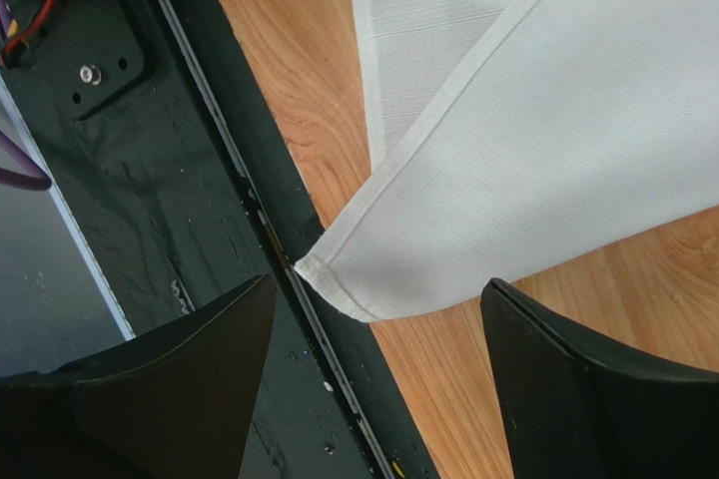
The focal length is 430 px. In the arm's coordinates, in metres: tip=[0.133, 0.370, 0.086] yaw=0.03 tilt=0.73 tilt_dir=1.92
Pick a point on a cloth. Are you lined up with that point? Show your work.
Cloth: at (614, 115)
Spot straight below the gripper: (409, 251)
Error right in the image ~ 0.087 m
Error up in the image ~ 0.061 m
Image right, in the arm's axes = (cos(yaw), sin(yaw)) = (cos(0.03), sin(0.03)) = (1.000, 0.030)
Image up, in the arm's axes = (-sin(yaw), cos(yaw)) = (-0.030, 1.000)
Move = error right * image right + error up * image up = 0.087 * (1.000, 0.030) + 0.061 * (-0.030, 1.000) = (0.085, 0.064) m
New position = tip + move = (0.133, 0.370) + (0.085, 0.064) = (0.218, 0.434) m
Distance to move = sqrt(0.085**2 + 0.064**2) = 0.106 m
Lined up (within 0.02 m)? 0.106 >= 0.02, so no
